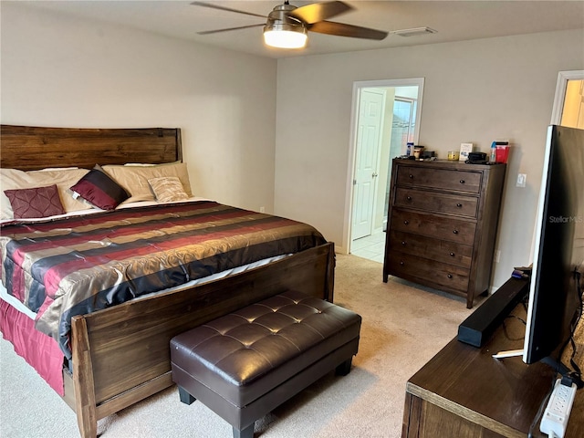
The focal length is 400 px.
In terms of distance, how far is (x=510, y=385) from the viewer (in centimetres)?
107

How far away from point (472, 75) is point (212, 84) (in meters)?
2.74

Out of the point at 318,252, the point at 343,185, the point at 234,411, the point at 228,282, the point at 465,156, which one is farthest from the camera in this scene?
the point at 343,185

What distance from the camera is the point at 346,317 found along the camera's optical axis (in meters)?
2.38

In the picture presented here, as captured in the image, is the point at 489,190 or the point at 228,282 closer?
the point at 228,282

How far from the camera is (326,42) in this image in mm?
4074

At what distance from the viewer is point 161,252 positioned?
225cm

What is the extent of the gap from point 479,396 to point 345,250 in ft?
13.2

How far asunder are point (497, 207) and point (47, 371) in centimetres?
369

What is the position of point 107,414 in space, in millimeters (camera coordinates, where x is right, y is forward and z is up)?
(-922, 1988, -977)

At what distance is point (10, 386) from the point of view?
7.58ft

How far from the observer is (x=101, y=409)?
1961 mm

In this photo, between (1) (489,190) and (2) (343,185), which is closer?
(1) (489,190)

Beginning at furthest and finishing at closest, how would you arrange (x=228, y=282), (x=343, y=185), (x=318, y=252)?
(x=343, y=185) → (x=318, y=252) → (x=228, y=282)

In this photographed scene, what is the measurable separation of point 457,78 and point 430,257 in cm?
176

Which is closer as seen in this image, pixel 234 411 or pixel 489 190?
pixel 234 411

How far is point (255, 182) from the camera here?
210 inches

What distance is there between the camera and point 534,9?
2744mm

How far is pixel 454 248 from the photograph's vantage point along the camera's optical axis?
360cm

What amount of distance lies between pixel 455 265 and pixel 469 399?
9.18ft

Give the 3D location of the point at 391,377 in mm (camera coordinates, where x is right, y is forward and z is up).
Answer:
(629, 2531, -1006)

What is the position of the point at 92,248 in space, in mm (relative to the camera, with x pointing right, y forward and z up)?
(-1133, 2264, -168)

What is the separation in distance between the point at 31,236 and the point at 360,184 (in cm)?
385
